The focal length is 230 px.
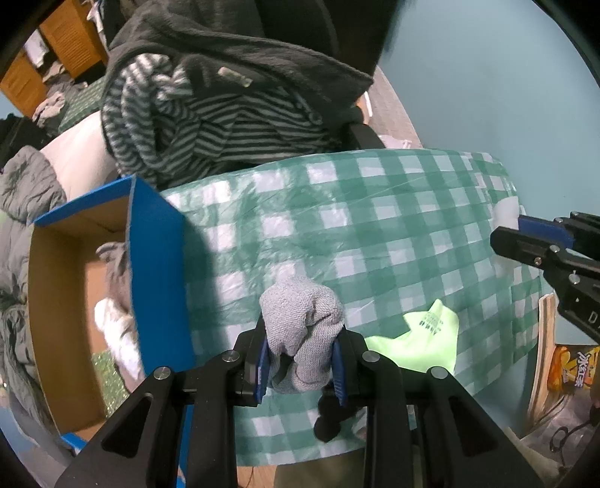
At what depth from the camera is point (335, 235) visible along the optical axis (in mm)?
268

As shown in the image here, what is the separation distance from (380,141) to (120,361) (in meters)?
0.515

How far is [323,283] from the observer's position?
0.256 m

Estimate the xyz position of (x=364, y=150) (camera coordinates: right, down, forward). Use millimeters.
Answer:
(95, -147, 299)

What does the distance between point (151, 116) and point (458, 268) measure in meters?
0.558

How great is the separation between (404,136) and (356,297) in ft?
2.517

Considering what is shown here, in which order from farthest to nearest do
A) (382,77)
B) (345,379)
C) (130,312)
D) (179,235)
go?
(382,77)
(179,235)
(130,312)
(345,379)

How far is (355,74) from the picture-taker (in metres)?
0.305

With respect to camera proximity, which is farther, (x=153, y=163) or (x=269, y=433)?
(x=153, y=163)

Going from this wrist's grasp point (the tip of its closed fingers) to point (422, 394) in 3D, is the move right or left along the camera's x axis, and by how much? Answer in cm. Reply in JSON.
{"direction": "right", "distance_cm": 4.3}

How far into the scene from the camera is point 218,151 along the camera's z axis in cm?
42.3

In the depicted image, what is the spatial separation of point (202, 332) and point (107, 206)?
18.2 cm

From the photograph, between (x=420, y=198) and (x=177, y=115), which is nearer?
(x=420, y=198)

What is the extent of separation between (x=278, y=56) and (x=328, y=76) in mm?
91

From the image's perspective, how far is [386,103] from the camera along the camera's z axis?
0.778 m

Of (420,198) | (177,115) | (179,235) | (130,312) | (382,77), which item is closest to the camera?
(130,312)

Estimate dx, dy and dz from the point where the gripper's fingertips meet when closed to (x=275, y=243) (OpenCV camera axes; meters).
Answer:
(-0.027, -0.046, 0.133)

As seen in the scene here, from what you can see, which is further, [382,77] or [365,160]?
[382,77]

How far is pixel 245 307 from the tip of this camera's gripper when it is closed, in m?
0.134

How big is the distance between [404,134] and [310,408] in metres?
0.896

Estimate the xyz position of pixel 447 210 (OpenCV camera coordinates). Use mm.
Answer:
(217, -61, 282)

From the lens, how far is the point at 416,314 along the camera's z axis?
9.75 inches

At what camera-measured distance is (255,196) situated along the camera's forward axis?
0.898 feet

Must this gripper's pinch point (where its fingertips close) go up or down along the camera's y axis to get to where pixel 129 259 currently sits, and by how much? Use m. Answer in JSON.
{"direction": "up", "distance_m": 0.030}

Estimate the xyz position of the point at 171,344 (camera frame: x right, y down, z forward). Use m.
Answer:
(-0.122, 0.087, 0.184)

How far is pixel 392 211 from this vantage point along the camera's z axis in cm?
27.7

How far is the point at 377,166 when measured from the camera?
290 mm
